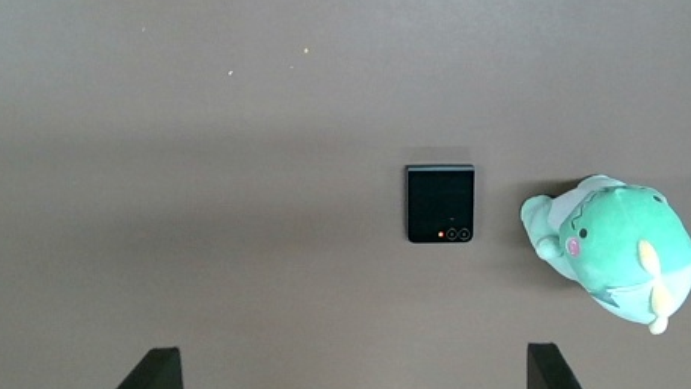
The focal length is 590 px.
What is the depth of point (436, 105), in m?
0.61
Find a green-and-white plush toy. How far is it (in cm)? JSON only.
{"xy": [613, 235], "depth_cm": 46.1}
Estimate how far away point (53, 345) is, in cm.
64.8
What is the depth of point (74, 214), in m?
0.62
